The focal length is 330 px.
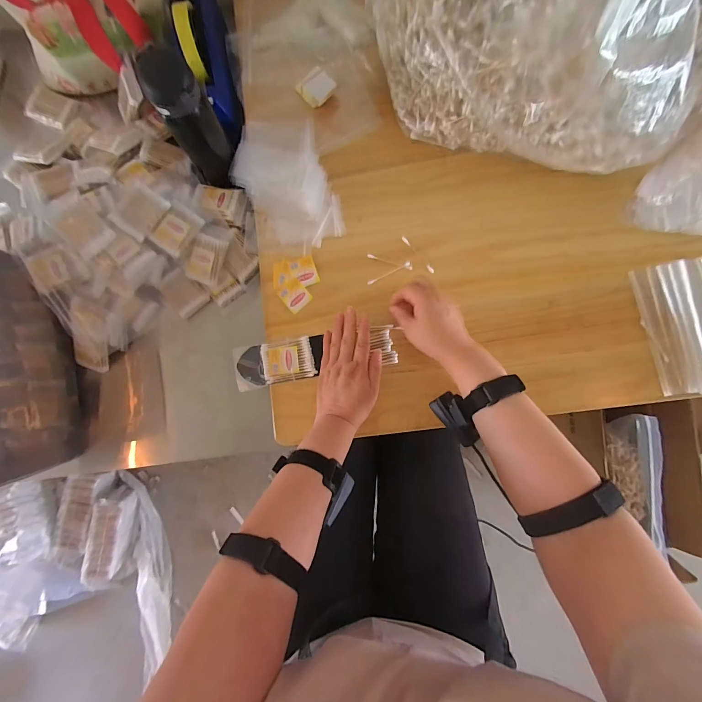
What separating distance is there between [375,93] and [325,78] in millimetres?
80

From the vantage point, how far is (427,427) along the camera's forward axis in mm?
487

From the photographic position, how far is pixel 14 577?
2.773 ft

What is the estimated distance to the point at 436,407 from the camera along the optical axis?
0.43 m

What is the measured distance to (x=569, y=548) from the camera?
0.30 meters

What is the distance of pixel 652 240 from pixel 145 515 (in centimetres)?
128.1

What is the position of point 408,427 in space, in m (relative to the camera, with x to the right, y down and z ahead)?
(0.085, 0.113, 0.488)

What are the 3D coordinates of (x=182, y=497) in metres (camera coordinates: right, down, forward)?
(-0.489, 0.426, 0.954)

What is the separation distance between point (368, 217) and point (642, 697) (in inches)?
21.30

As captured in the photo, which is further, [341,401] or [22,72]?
[22,72]

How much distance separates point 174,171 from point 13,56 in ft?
1.37

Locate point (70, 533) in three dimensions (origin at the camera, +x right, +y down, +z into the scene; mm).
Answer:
(-712, 463, 836)

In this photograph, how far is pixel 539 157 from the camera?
0.45 m

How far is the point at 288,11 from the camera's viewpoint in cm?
51.5

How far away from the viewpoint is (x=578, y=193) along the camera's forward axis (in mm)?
512

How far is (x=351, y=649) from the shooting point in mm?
292

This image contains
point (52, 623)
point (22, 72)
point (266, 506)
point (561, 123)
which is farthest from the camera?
point (52, 623)

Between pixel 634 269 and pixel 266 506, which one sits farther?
pixel 634 269

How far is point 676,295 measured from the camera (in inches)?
18.78

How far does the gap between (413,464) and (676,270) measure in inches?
18.63

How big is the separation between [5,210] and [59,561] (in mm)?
852

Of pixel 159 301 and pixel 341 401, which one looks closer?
pixel 341 401

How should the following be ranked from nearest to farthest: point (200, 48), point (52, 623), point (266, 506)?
point (266, 506), point (200, 48), point (52, 623)
